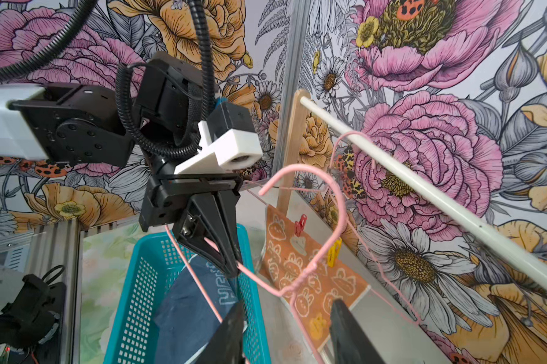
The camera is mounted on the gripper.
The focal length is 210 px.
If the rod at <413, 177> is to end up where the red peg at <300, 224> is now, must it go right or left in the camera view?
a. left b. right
a

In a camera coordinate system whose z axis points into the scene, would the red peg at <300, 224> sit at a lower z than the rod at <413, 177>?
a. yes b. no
b

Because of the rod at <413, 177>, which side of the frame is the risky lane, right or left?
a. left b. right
b

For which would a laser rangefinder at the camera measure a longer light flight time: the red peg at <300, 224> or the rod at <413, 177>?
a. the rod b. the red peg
b

